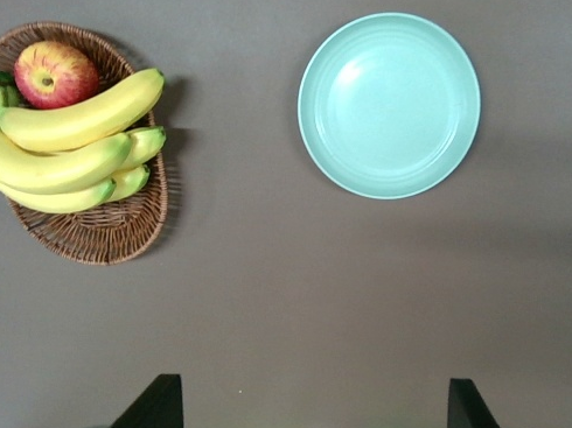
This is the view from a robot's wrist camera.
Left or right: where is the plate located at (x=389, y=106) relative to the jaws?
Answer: right
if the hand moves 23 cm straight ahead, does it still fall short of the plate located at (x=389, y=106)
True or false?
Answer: True
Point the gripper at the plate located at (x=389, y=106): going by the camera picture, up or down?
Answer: up
